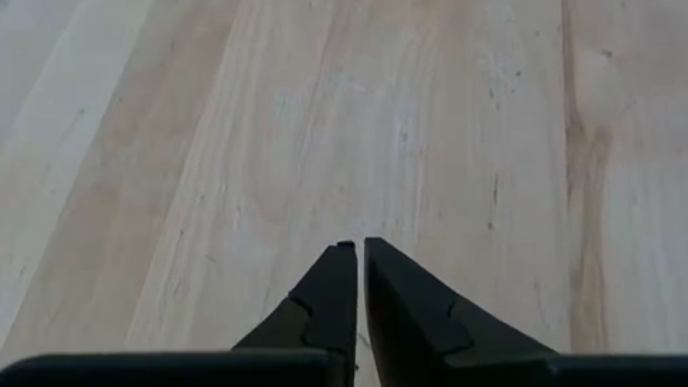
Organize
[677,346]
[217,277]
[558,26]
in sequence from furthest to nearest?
[558,26]
[217,277]
[677,346]

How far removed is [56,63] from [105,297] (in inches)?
4.95

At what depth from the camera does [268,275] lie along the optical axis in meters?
0.157

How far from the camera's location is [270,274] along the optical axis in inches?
6.19

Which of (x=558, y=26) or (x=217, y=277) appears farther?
(x=558, y=26)

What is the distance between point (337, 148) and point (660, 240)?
105 millimetres

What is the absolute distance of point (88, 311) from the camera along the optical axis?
16.1cm

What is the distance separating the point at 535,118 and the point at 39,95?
0.708ft

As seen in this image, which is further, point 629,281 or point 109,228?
point 109,228

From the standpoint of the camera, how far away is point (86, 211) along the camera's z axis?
0.177 m

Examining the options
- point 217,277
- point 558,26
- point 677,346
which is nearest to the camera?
point 677,346

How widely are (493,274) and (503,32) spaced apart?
9.7cm

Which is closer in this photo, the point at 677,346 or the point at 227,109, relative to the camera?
the point at 677,346

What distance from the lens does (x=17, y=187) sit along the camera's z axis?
0.187 meters

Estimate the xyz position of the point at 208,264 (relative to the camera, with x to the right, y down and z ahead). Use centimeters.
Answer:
(-4.8, 2.5, 16.2)

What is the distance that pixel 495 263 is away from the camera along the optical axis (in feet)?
0.489

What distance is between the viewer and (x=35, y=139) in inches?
7.72

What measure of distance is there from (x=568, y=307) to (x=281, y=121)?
11.6 centimetres

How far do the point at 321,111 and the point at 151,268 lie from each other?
8.7cm

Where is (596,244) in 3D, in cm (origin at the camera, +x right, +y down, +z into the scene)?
(7.7, 1.5, 14.7)

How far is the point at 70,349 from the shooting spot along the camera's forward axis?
156 millimetres

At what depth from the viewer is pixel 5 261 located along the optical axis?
174 millimetres

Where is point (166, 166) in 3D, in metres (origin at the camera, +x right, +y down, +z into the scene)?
(-0.071, -0.011, 0.181)
